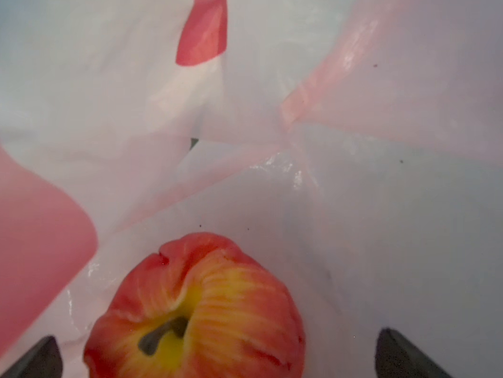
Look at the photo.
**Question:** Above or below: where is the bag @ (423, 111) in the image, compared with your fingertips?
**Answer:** above

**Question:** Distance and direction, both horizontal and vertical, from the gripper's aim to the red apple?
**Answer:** 4 mm to the right and 2 mm down

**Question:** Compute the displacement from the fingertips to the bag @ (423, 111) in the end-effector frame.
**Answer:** 104 mm to the right, 39 mm up and 89 mm forward

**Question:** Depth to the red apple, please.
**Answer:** 90 mm

